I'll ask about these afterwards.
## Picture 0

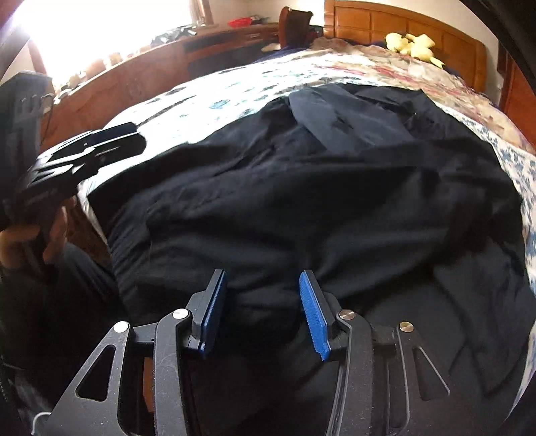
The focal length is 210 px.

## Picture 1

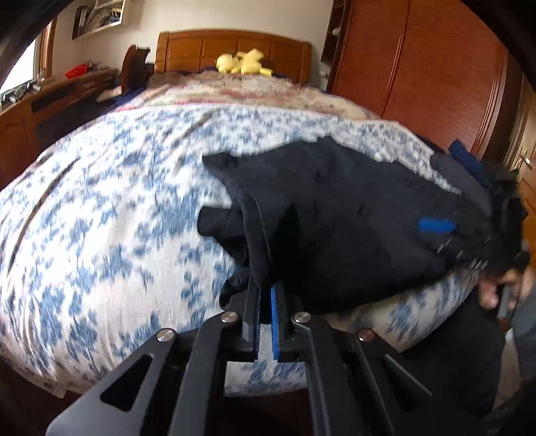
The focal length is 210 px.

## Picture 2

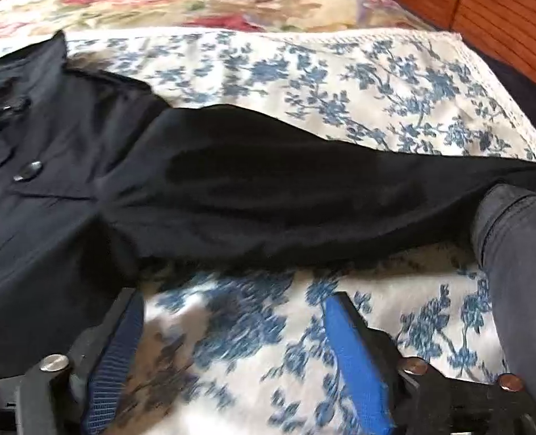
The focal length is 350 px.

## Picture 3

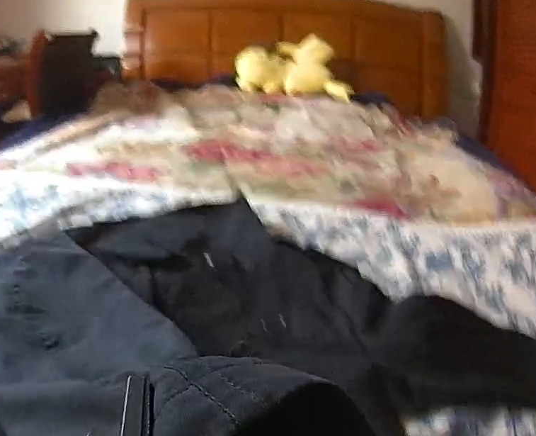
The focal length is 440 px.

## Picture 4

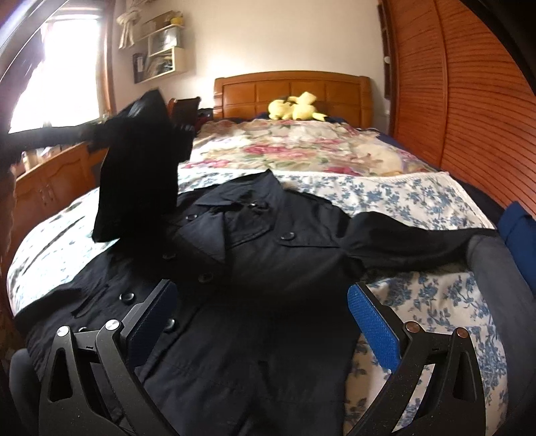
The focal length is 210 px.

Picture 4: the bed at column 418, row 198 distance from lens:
41.7 cm
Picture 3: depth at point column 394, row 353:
33.2 cm
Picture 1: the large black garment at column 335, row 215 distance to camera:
18.0 cm
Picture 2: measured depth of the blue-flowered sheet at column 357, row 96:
35.5 cm
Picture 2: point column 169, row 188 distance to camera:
19.7 cm
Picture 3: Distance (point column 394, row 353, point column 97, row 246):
36.7 cm
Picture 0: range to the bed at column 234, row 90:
46.2 cm
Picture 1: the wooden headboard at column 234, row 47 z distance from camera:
131.8 cm
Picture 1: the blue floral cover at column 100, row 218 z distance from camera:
18.3 cm
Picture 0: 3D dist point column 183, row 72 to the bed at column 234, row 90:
84.7 cm
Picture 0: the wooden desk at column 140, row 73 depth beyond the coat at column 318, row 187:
60.8 cm
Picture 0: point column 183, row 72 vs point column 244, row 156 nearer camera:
point column 244, row 156
